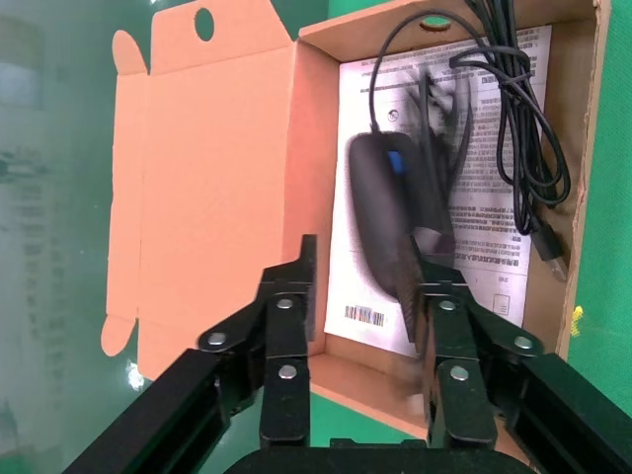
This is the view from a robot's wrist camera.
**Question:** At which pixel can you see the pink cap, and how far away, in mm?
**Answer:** I'd need a view that shows the pink cap, and this one doesn't.

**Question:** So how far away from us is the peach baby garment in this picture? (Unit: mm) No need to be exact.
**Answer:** I don't see a peach baby garment.

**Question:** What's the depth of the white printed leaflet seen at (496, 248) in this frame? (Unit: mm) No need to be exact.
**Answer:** It's about 241 mm away.

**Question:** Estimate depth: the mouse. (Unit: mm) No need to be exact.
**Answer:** It's roughly 239 mm from the lens.

